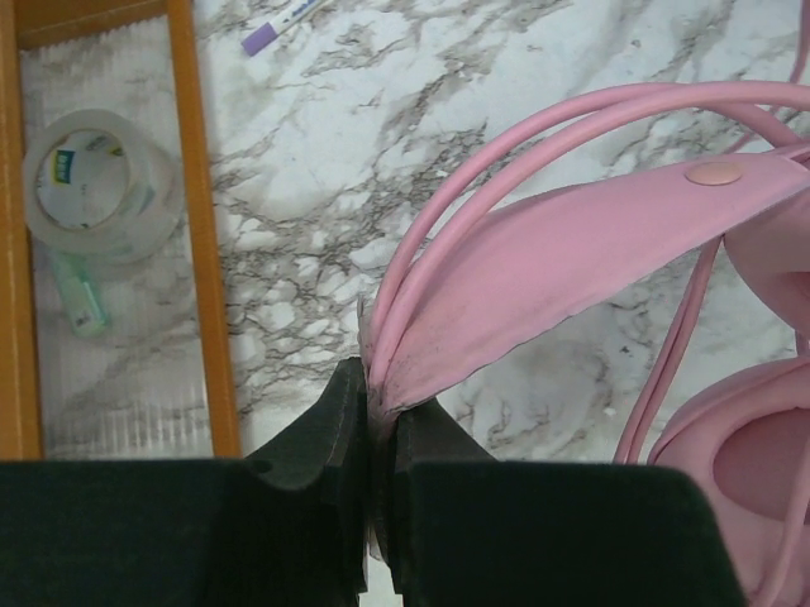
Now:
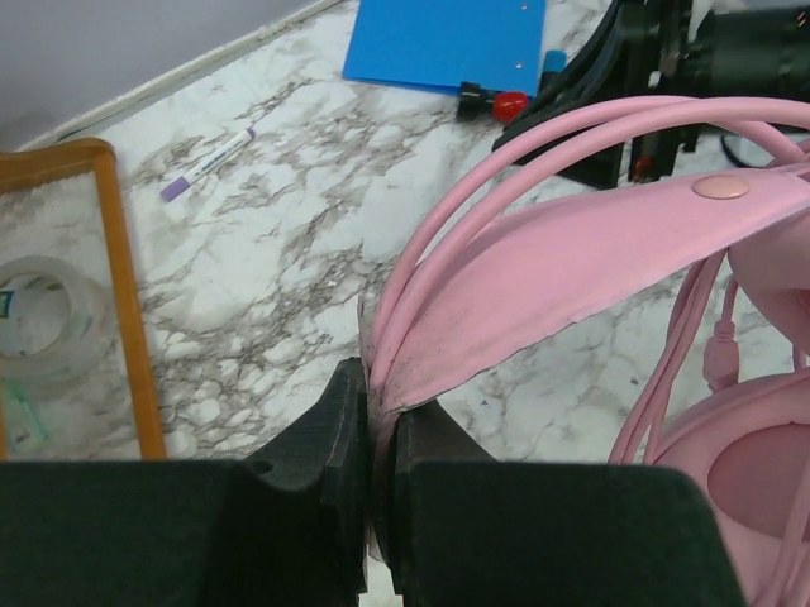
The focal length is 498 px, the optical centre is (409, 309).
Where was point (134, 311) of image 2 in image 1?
[204, 189]
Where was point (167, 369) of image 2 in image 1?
[238, 262]
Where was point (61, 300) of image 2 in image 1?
[123, 167]
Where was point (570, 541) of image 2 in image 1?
on the gripper
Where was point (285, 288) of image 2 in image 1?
[382, 175]
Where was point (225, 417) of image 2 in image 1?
[300, 326]
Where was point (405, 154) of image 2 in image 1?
[557, 3]
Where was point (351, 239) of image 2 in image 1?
[471, 118]
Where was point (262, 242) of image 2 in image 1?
[359, 113]
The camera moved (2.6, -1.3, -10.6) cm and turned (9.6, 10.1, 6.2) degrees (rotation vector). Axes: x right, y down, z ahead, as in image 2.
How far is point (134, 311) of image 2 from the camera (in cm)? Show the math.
In image 1: (204, 189)
Lens distortion: small
Corrected for the turn = (204, 189) rotated by (-9.6, -10.1, -6.2) degrees = (90, 297)
Disparity in x = 90 - 134 = -44 px
Pixels from centre = 90 - 409 = -319 px
Depth = (focal length · move right - pixels from centre · move ahead) / disparity = (498 · 2.6 - (-319) · (-10.6)) / (-44) = (1294.8 - 3381.4) / (-44) = -2086.6 / (-44) = 47.4 cm
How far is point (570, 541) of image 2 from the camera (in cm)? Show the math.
In image 1: it moves with the camera, so can't triangulate
Depth ≈ 3.0 cm
